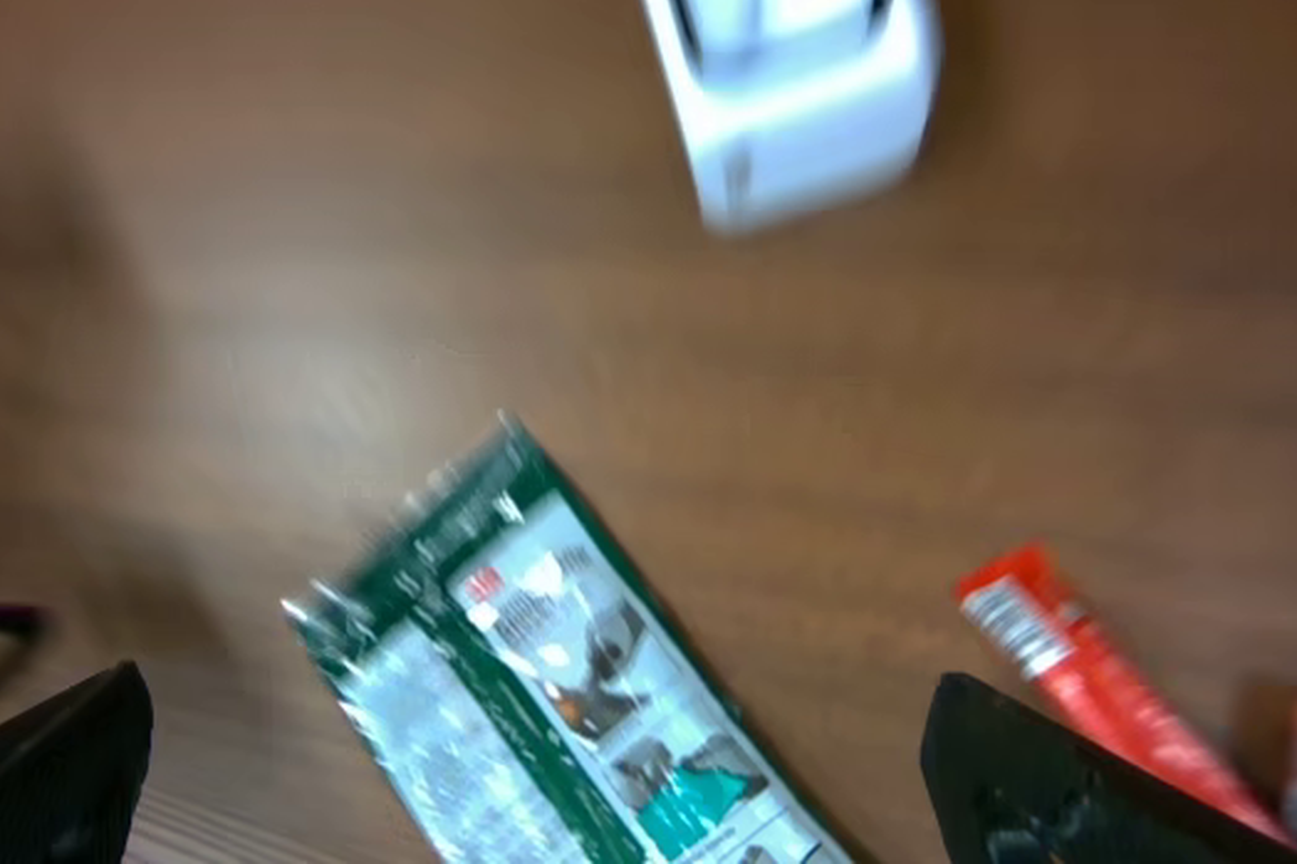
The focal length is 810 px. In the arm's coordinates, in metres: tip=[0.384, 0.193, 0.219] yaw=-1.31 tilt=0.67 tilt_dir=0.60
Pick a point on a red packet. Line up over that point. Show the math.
Red packet: pixel (1021, 605)
Going straight down, the gripper lands at: (691, 619)
Offset right in the picture ~ 0.115 m
Offset up in the picture ~ 0.007 m
Picture right, in the arm's axes = (cos(yaw), sin(yaw)) = (cos(-1.31), sin(-1.31)) = (0.258, -0.966)
Picture up, in the arm's axes = (-sin(yaw), cos(yaw)) = (0.966, 0.258)
Move = offset right * picture right + offset up * picture up = 0.115 * (0.258, -0.966) + 0.007 * (0.966, 0.258) = (0.036, -0.109) m
Target = tip + move = (0.384, 0.193) + (0.036, -0.109) = (0.420, 0.084) m
Distance to move = sqrt(0.036**2 + (-0.109)**2) = 0.115 m
Lined up to begin with (within 0.02 m)? 0.115 >= 0.02, so no
